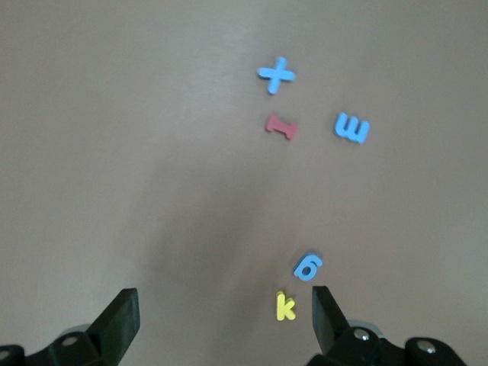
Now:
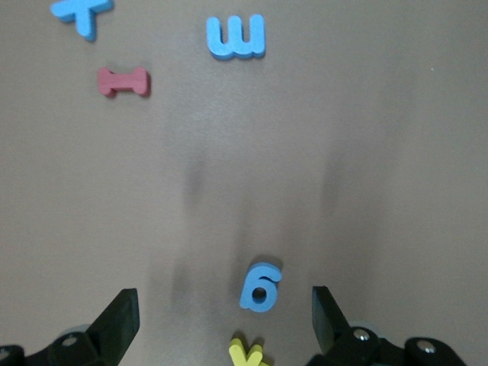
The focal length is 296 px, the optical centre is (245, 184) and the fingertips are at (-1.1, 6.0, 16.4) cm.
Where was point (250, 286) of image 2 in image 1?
[303, 265]
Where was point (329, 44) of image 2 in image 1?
[395, 153]
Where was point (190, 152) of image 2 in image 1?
[299, 179]
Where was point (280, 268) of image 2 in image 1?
[322, 259]
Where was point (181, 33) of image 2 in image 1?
[323, 112]
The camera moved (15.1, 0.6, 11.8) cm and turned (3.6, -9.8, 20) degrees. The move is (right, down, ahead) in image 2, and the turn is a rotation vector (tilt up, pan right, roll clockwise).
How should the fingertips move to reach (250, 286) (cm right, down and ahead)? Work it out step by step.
Same point in image 1: (303, 265)
Lens distortion: small
With the camera's turn undone = (303, 265) rotated by (-3.6, 9.8, -20) degrees = (389, 254)
Shift in x = 389 - 250 = 139 px
Pixels from centre = 389 - 245 = 144 px
Depth = (focal length × move right - pixels from centre × move ahead) / shift = (296 × 15.1 - 144 × 11.8) / 139 = (4469.6 - 1699.2) / 139 = 2770.4 / 139 = 19.9 cm
Right of the camera = (x - centre x) × depth / focal length = (250 - 245) × 19.9 / 296 = 0.3 cm
Down from the camera = (y - centre y) × depth / focal length = (286 - 184) × 19.9 / 296 = 6.9 cm
Offset = (right, down, depth) - fingertips = (0.3, 6.9, 19.9) - (-1.1, 6.0, 16.4) = (1.4, 0.9, 3.5) cm
Between the fingers? no
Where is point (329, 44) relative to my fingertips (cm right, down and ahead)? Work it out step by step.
Same point in image 1: (395, 153)
Lens distortion: small
With the camera's turn undone = (395, 153) rotated by (-3.6, 9.8, -20) degrees = (443, 106)
Shift in x = 443 - 329 = 114 px
Pixels from centre = 443 - 245 = 198 px
Depth = (focal length × move right - pixels from centre × move ahead) / shift = (296 × 15.1 - 198 × 11.8) / 114 = (4469.6 - 2336.4) / 114 = 2133.2 / 114 = 18.7 cm
Right of the camera = (x - centre x) × depth / focal length = (329 - 245) × 18.7 / 296 = 5.3 cm
Down from the camera = (y - centre y) × depth / focal length = (44 - 184) × 18.7 / 296 = -8.8 cm
Offset = (right, down, depth) - fingertips = (5.3, -8.8, 18.7) - (-1.1, 6.0, 16.4) = (6.4, -14.8, 2.3) cm
Between the fingers? no
